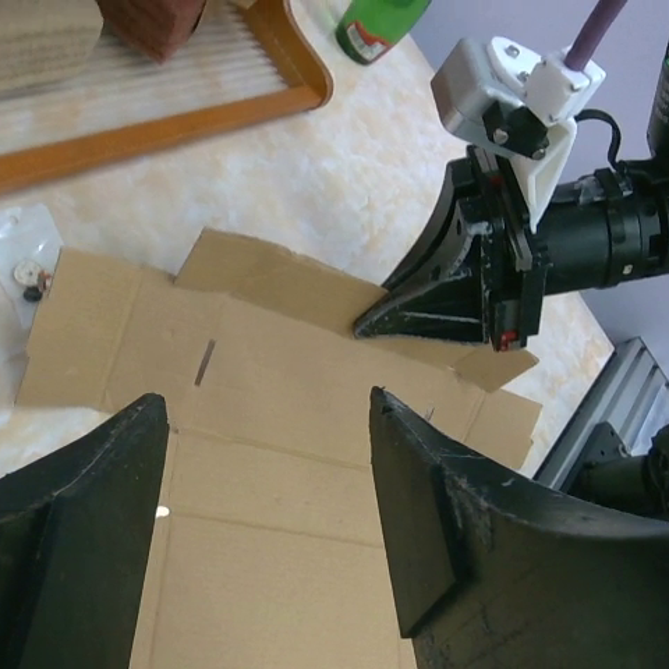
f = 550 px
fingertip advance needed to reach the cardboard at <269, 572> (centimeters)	2.4
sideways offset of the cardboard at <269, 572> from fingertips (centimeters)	right by 0.3
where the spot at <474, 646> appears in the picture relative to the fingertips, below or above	below
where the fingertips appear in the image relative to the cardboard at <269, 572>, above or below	above
